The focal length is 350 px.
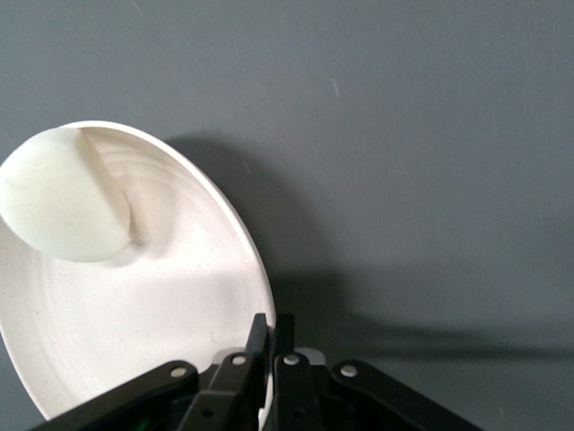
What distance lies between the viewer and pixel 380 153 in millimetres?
158

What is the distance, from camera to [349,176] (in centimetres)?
16.5

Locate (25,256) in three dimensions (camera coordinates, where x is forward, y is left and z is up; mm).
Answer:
(208, 160, -24)

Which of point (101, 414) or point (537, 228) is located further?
point (537, 228)

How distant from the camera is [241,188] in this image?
0.189m

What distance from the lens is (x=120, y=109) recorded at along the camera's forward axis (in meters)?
0.215

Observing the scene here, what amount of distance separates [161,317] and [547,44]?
0.711ft

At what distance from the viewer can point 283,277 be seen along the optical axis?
18.9 cm

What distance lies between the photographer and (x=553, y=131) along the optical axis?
13.2cm

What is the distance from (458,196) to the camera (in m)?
0.148

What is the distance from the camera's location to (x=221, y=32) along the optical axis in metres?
0.179

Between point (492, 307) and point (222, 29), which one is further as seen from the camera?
point (222, 29)

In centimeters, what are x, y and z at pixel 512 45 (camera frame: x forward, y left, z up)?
(13.2, -8.6, 6.6)

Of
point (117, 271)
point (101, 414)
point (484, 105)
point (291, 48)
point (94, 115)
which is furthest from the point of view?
point (94, 115)

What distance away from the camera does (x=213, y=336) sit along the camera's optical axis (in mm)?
183

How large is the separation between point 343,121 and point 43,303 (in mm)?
208

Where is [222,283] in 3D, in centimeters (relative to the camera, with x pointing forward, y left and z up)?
(17.5, 3.4, -3.3)

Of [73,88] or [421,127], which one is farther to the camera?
[73,88]

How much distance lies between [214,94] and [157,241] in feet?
0.279

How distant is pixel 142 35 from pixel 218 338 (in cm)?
17.6

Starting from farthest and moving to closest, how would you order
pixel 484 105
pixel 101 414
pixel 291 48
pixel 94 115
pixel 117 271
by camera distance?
pixel 94 115 → pixel 117 271 → pixel 291 48 → pixel 484 105 → pixel 101 414

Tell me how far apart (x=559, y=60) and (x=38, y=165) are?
214 mm

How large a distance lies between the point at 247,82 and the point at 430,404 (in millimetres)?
159
